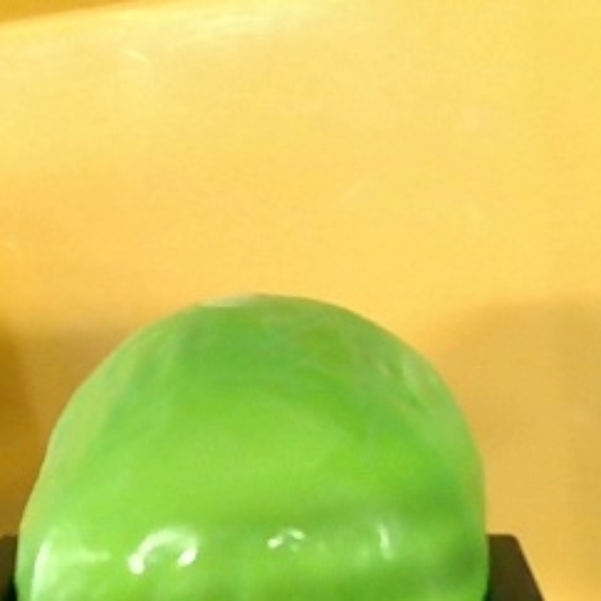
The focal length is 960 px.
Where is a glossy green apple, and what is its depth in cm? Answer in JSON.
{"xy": [253, 575], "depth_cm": 12.1}
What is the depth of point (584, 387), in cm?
26.9
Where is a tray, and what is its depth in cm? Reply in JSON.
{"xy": [473, 87], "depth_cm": 26.1}
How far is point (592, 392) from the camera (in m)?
0.269
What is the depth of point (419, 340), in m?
0.276
